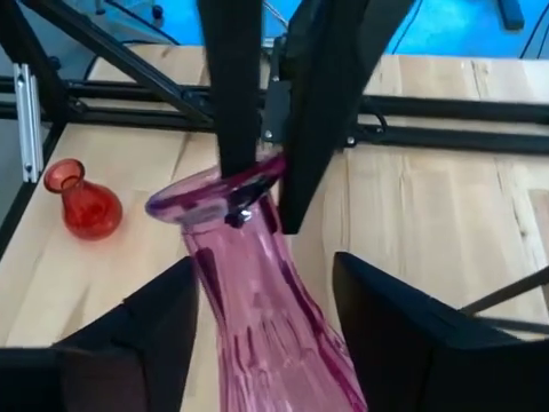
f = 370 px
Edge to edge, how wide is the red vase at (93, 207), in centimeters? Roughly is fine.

~5cm

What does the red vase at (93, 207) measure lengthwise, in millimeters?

~102mm

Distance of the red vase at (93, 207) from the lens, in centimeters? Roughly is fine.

~43cm

